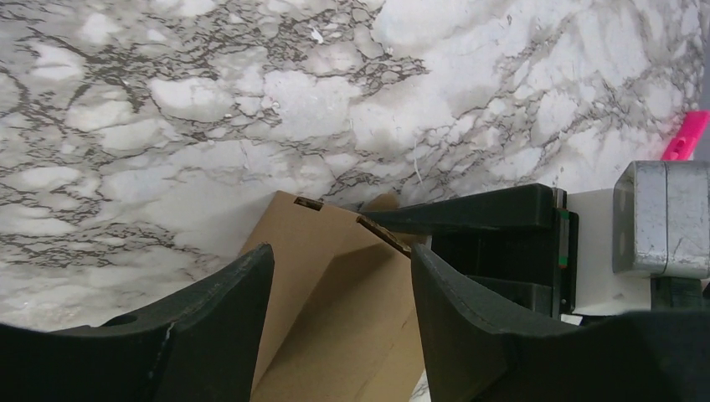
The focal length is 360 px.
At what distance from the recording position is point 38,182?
163 mm

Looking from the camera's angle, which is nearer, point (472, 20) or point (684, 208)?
point (684, 208)

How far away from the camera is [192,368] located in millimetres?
75

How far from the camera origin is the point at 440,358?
97 millimetres

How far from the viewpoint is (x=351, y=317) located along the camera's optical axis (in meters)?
0.153

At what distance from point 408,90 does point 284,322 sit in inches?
7.38

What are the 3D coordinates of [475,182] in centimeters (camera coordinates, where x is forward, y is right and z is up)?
(31.4, 10.1, 1.9)

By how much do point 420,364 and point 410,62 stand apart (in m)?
0.199

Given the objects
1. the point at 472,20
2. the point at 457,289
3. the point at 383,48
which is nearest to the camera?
the point at 457,289

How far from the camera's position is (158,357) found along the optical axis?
6.2cm

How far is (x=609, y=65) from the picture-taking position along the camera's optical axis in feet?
1.322

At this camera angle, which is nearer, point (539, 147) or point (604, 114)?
point (539, 147)

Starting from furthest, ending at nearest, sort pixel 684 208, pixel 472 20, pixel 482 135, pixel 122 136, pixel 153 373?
pixel 482 135 → pixel 472 20 → pixel 122 136 → pixel 684 208 → pixel 153 373

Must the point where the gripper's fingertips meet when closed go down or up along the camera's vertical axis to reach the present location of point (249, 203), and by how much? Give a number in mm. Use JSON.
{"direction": "up", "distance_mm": 20}

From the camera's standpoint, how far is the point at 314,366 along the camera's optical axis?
146 millimetres

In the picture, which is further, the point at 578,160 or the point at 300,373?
the point at 578,160

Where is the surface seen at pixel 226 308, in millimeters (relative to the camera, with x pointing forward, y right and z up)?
(93, -34, -27)

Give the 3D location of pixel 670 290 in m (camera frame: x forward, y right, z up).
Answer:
(0.130, 0.113, -0.031)

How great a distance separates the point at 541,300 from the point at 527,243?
32 millimetres

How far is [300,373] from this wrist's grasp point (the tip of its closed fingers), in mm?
51

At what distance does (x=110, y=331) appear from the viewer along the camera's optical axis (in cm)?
6.1

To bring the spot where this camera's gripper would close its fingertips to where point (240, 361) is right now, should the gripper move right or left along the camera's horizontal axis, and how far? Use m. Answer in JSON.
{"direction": "left", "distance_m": 0.027}

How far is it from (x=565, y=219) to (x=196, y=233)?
19.3 centimetres

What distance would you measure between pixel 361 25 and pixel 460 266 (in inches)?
6.55

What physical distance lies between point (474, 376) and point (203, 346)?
0.189ft

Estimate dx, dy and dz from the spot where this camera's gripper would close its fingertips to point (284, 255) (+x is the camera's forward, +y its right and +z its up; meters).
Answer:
(0.023, -0.028, -0.005)

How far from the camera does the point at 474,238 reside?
8.46 inches
